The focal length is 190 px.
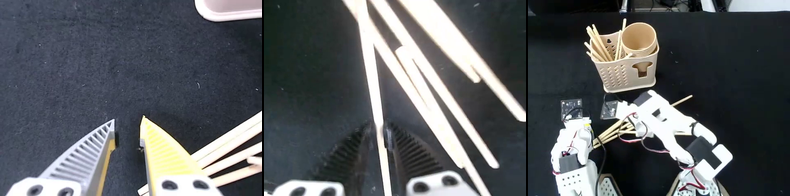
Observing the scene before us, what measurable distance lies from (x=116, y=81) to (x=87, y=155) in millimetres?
75

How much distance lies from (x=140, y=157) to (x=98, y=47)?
0.099 m

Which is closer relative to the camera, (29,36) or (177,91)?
(177,91)

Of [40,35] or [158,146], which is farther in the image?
[40,35]

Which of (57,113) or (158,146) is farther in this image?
(57,113)

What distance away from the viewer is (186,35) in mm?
158

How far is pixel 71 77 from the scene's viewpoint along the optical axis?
6.34 inches

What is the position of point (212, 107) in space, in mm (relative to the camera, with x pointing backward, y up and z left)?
(-142, -9, -65)

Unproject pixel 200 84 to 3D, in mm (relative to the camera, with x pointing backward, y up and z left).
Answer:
(-147, 9, -58)

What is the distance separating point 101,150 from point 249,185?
0.108 meters

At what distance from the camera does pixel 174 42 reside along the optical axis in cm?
15.7

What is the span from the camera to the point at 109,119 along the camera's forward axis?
0.149 meters

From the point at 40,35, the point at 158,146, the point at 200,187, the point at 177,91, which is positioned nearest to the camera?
the point at 200,187

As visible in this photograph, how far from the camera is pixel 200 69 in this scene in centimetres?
15.0

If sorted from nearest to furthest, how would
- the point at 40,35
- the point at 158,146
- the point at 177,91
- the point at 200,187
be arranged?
1. the point at 200,187
2. the point at 158,146
3. the point at 177,91
4. the point at 40,35

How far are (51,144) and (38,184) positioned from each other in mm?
83

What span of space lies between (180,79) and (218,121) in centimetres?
4.2

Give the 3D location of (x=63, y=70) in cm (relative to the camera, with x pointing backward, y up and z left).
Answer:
(-16.3, 2.2, 5.5)

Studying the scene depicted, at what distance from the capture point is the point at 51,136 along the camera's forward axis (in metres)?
0.152

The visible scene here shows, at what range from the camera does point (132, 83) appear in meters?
0.154

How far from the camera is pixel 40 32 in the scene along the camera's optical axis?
0.174 metres

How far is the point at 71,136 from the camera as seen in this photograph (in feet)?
0.491

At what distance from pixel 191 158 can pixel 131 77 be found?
0.273ft
